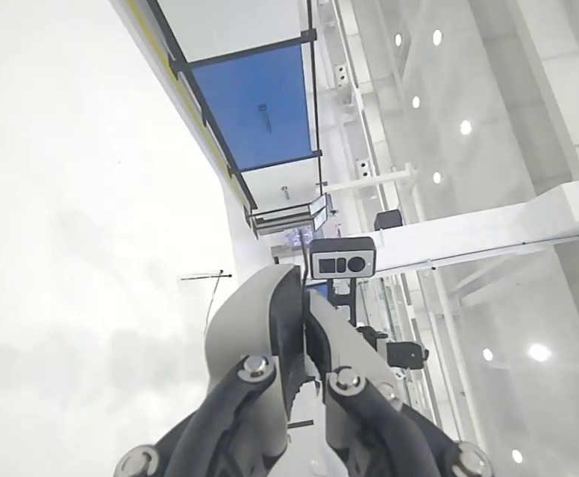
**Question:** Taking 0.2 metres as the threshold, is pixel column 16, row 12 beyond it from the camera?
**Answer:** Yes.

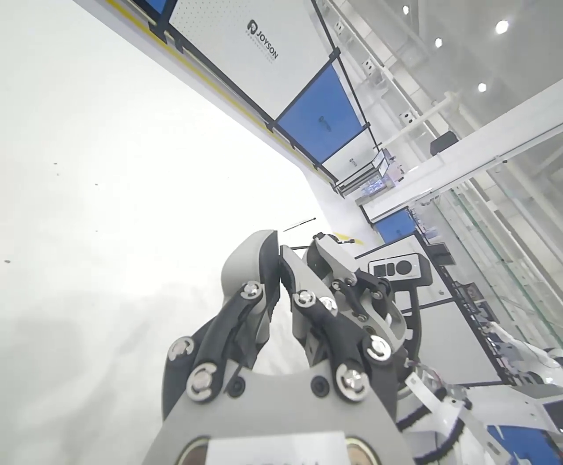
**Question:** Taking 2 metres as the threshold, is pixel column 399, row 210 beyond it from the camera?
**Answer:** Yes.

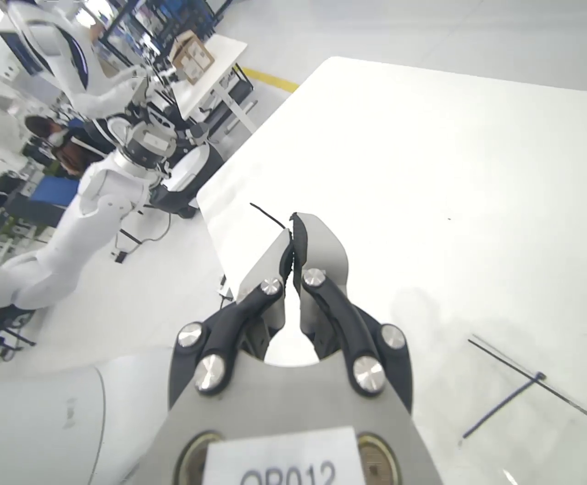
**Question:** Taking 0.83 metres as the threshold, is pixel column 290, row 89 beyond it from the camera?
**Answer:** Yes.

